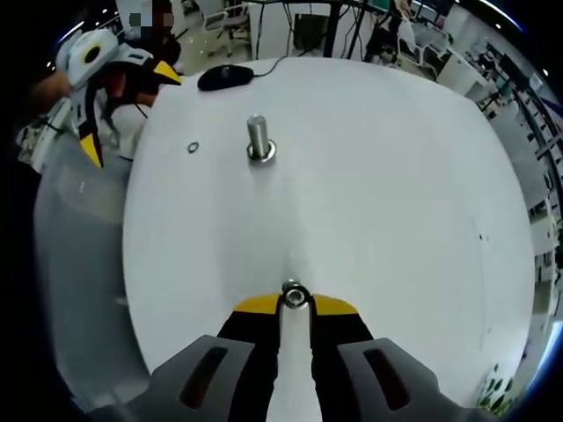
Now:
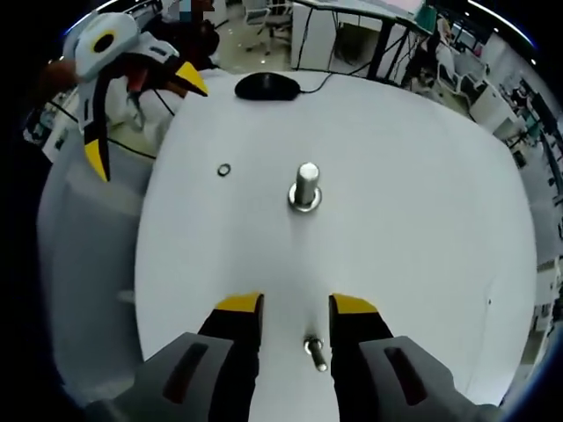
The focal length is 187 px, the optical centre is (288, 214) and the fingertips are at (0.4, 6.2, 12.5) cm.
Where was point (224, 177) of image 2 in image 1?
[194, 153]
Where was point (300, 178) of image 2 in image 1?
[250, 128]
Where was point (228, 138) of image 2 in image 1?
[195, 122]
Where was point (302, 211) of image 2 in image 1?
[261, 162]
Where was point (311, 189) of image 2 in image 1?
[264, 138]
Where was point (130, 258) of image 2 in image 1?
[118, 256]
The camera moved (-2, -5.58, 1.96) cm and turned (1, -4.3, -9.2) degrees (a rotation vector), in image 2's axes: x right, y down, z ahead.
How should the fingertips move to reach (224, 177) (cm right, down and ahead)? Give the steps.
In image 1: (194, 153)
Lens distortion: too large to triangulate
Depth by eye: about 22.4 cm
Right of the camera: about -8.1 cm
Down from the camera: about -4.8 cm
From the fingertips = (right, down, depth) - fingertips = (-8.1, -4.8, 22.4) - (0.4, 6.2, 12.5) = (-8.5, -11.0, 9.9) cm
Is that point where the fingertips would close? no
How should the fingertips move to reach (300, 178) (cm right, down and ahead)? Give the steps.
In image 1: (250, 128)
Lens distortion: too large to triangulate
Depth by eye: about 15.4 cm
Right of the camera = (x - centre x) * depth / focal length = (300 - 288) * 15.4 / 187 = 1.0 cm
Down from the camera = (y - centre y) * depth / focal length = (178 - 214) * 15.4 / 187 = -3.0 cm
From the fingertips = (right, down, depth) - fingertips = (1.0, -3.0, 15.4) - (0.4, 6.2, 12.5) = (0.6, -9.2, 2.9) cm
Is that point where the fingertips would close? no
